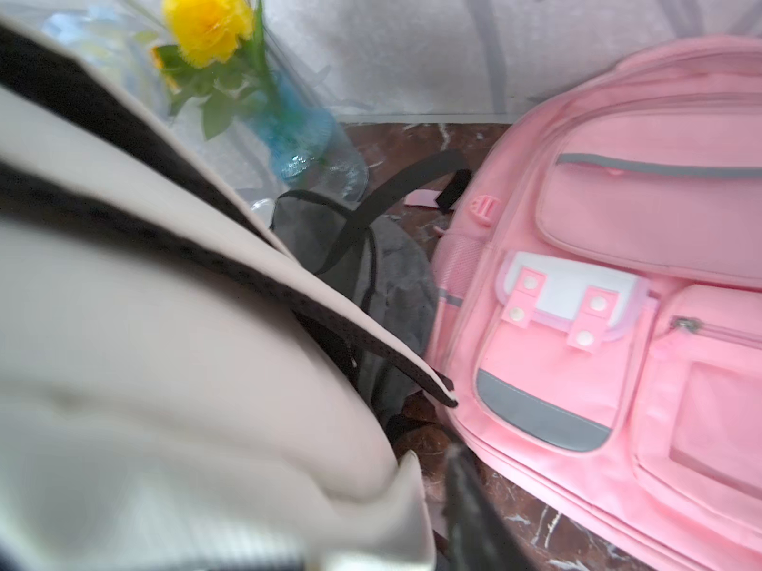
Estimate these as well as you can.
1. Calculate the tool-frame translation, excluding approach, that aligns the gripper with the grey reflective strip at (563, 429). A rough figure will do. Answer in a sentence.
Shift 0.15 m to the right and 0.13 m down.
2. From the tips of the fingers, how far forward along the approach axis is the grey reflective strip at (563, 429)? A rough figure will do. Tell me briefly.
0.13 m more.
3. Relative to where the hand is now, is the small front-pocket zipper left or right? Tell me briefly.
Right!
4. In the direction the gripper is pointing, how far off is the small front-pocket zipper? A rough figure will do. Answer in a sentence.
The small front-pocket zipper is 0.15 m ahead.
